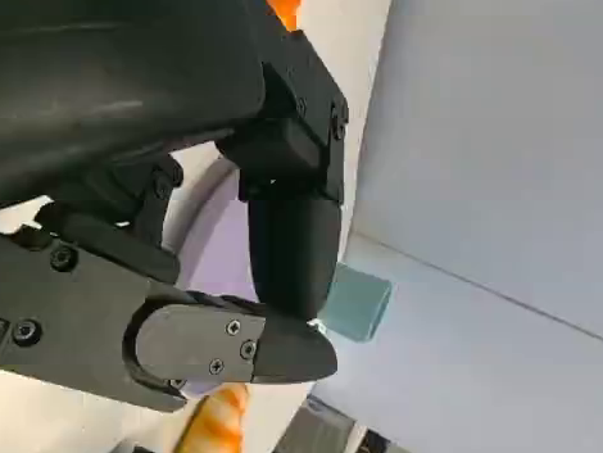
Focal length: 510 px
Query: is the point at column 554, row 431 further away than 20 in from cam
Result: Yes.
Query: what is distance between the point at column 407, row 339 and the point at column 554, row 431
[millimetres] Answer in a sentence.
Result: As the crow flies, the point at column 407, row 339 to the point at column 554, row 431 is 211 mm.
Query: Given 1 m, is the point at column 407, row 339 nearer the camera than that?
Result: Yes.
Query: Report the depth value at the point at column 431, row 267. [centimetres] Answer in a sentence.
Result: Seen from the camera, the point at column 431, row 267 lies at a depth of 65.4 cm.
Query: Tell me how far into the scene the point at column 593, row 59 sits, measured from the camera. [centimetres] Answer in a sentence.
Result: The range from the camera to the point at column 593, row 59 is 46.3 cm.
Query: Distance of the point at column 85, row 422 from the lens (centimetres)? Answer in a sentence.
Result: The distance between the lens and the point at column 85, row 422 is 30.2 cm.
